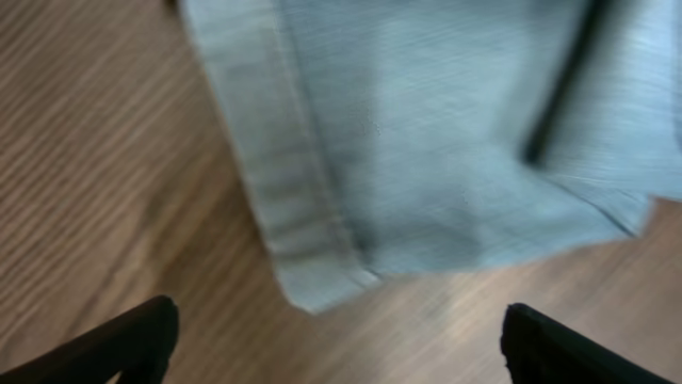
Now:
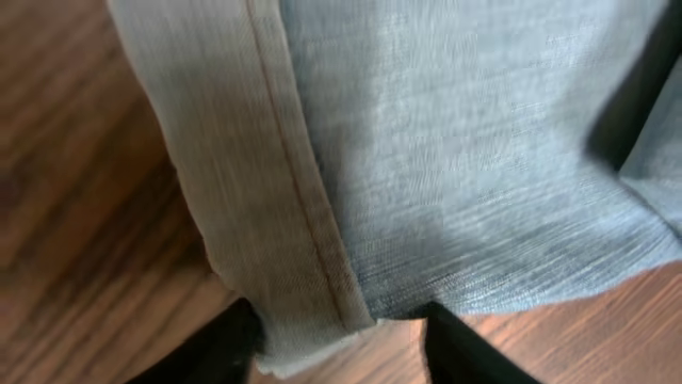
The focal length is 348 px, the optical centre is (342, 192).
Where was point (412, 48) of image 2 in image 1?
[388, 104]
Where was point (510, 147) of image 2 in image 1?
[465, 161]
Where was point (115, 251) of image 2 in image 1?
[216, 234]
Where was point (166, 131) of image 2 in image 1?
[246, 161]
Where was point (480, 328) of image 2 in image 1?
[464, 297]
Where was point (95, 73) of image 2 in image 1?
[210, 132]
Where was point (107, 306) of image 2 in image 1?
[210, 269]
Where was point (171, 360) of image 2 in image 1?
on the gripper
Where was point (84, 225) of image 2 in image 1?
[200, 218]
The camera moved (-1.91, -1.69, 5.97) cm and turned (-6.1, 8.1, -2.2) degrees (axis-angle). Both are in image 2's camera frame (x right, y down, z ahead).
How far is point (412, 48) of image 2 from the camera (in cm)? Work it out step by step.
Same point in image 1: (388, 104)
Lens distortion: small
With the camera's turn undone = (388, 104) rotated by (6.1, -8.1, 2.2) degrees = (343, 65)
Shift in x = 343 - 412 = -69 px
Pixels from centre = 343 - 342 = 1 px
Depth = (focal length * move right - pixels from centre * move ahead) / shift = (348 * (-1.91) - 1 * 5.97) / (-69) = (-664.68 - 5.97) / (-69) = -670.65 / (-69) = 9.7 cm
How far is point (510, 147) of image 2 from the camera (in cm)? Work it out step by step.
Same point in image 1: (465, 161)
Lens distortion: small
With the camera's turn undone = (465, 161) rotated by (6.1, -8.1, 2.2) degrees = (415, 129)
Shift in x = 415 - 510 = -95 px
Pixels from centre = 415 - 342 = 73 px
Depth = (focal length * move right - pixels from centre * move ahead) / shift = (348 * (-1.91) - 73 * 5.97) / (-95) = (-664.68 - 435.81) / (-95) = -1100.49 / (-95) = 11.6 cm
